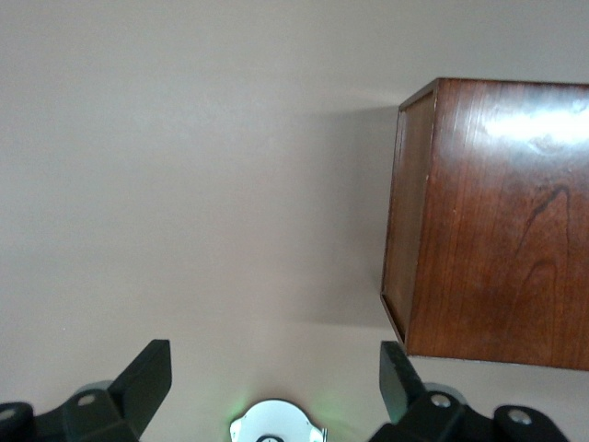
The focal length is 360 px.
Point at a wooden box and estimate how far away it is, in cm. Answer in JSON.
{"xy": [492, 222], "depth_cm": 42.1}
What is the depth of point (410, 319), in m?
0.450
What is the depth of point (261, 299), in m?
0.684
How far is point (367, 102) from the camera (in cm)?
60.8
